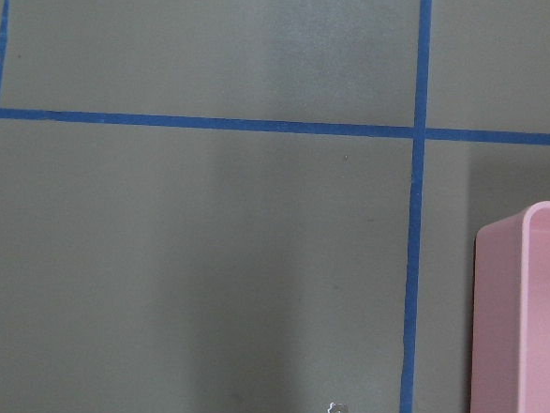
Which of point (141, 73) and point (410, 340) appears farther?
point (141, 73)

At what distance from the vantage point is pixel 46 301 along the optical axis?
395 mm

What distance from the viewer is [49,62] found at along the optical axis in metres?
0.417

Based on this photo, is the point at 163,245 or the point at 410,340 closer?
the point at 410,340

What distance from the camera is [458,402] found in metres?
0.360

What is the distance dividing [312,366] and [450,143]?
22.7cm

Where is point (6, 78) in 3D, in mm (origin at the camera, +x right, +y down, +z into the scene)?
(-263, -125, 419)

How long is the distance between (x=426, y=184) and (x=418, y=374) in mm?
160

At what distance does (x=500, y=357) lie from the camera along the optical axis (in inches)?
11.73

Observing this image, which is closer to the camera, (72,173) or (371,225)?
(371,225)

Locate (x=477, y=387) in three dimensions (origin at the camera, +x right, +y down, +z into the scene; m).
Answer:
(0.160, 0.142, 0.343)

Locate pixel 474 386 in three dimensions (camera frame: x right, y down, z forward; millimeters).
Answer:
(160, 144, 348)

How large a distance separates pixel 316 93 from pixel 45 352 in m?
0.340

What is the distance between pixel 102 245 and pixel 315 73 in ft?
0.819

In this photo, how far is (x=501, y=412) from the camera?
29.0 centimetres

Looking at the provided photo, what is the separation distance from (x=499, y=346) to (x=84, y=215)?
358 mm

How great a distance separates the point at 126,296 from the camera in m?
0.389

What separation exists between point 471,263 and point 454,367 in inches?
3.46

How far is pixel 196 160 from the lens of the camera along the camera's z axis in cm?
39.6

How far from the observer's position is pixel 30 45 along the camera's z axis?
0.420 meters

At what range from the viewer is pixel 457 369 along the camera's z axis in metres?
0.362
